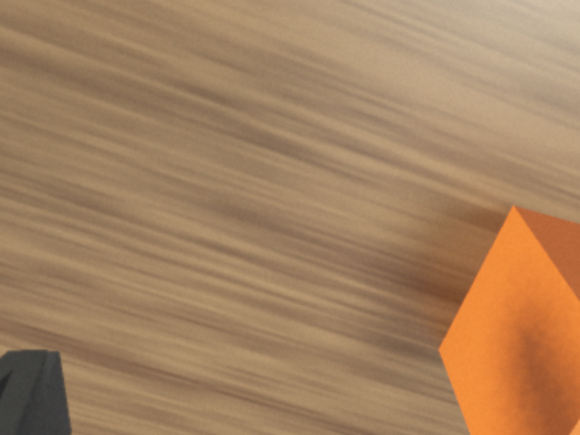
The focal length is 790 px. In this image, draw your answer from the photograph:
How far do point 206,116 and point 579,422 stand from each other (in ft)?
0.303

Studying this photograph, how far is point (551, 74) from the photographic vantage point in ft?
0.551

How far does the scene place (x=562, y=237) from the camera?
0.175 metres

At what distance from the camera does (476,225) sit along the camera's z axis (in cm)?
18.4

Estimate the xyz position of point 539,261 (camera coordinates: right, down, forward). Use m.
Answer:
(0.051, 0.009, 0.166)

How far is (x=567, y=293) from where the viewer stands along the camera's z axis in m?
0.153

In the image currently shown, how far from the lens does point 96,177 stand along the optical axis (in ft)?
0.565

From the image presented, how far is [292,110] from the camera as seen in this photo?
0.551 feet

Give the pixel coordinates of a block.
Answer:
[563, 365]

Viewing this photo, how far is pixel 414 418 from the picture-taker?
21.2 cm

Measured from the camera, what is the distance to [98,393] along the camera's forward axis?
20.1cm

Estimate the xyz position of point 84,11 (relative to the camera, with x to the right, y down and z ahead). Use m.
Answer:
(-0.041, -0.041, 0.155)
